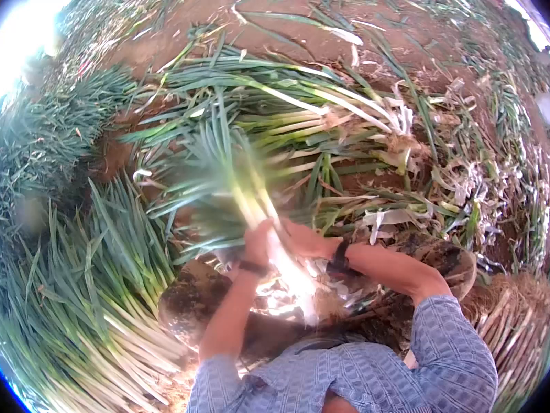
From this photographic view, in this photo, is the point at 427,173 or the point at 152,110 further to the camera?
the point at 152,110

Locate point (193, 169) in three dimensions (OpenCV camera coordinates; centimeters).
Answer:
(-35.6, -15.9, 86.6)

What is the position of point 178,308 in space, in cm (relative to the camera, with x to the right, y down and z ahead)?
(-18.7, 20.0, 34.6)

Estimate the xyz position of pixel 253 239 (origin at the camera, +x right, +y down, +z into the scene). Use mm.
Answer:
(-49, 76, 484)

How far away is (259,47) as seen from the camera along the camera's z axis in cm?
84.6

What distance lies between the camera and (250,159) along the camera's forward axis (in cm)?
62.5

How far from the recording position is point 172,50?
2.920ft

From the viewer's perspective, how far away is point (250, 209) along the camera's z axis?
21.51 inches

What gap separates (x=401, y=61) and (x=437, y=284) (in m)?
1.086

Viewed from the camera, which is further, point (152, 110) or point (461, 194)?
point (152, 110)

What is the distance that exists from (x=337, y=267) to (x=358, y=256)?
58 mm

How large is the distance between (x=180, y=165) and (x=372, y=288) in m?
0.974

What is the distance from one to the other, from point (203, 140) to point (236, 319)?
1.996ft

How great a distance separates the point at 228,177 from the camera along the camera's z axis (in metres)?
0.629

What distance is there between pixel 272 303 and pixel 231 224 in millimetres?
363

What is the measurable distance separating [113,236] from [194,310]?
1.756ft

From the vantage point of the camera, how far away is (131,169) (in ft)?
2.848

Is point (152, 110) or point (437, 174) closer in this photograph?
point (437, 174)

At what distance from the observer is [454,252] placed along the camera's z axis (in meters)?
0.326

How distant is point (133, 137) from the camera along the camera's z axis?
34.01 inches

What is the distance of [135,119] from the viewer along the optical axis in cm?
83.4
